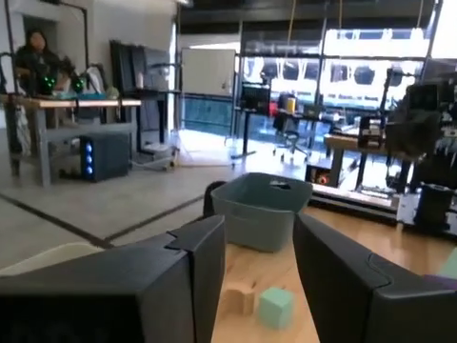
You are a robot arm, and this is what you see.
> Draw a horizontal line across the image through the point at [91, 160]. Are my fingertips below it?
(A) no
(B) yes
(B)
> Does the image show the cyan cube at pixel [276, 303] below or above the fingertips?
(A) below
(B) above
(A)
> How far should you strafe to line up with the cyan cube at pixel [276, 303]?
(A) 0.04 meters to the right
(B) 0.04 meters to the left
(A)
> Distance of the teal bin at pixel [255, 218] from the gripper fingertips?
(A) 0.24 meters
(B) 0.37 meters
(B)
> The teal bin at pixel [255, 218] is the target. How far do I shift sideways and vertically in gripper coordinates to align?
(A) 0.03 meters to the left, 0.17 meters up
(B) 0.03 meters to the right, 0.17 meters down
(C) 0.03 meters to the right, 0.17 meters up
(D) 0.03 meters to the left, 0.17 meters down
(B)
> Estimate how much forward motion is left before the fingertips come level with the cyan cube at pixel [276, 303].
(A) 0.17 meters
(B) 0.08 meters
(A)
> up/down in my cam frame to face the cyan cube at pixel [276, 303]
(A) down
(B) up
(A)
